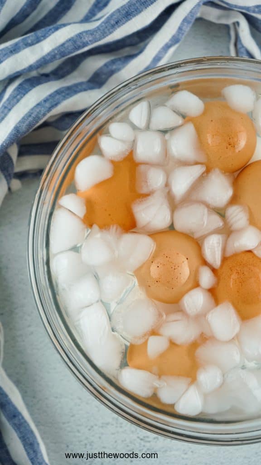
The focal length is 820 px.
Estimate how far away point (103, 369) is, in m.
0.566
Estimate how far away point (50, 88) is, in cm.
61.9
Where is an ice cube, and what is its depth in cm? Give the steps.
Position in the image: (100, 338)
Edges: (88, 307), (114, 373)
Size in the image = √((114 − 88)² + (373 − 307)²) = 71 px
Real size ≈ 4.8 cm
Distance = focal length × real size / size in the image = 820 × 4.8 / 71 = 55.4 cm
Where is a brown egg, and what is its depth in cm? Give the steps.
Position in the image: (113, 198)
Edges: (99, 226), (131, 153)
Size in the image = √((131 − 99)² + (226 − 153)²) = 80 px
Real size ≈ 5.3 cm
Distance = focal length × real size / size in the image = 820 × 5.3 / 80 = 54.3 cm
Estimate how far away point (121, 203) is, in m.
0.541
